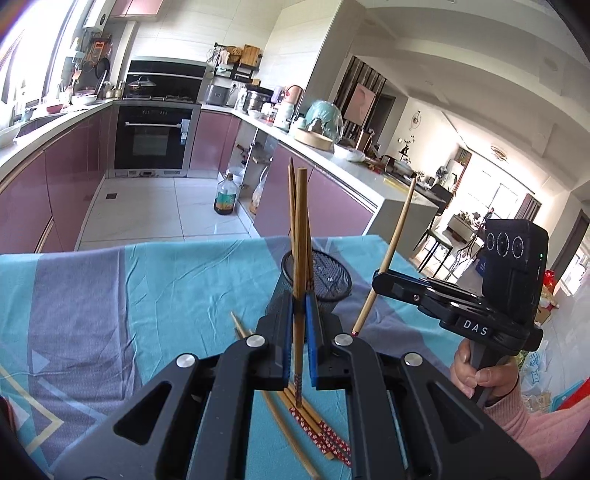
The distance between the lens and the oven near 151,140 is 1.70 m.
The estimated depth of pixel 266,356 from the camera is 0.07 m.
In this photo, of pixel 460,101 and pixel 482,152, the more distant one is pixel 482,152.
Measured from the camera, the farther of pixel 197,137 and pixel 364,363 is pixel 197,137.
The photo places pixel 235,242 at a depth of 0.39 m.
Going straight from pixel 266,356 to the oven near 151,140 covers 2.35 m.
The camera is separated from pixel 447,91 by 2.38 m.
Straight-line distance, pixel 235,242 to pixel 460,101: 4.12 m.
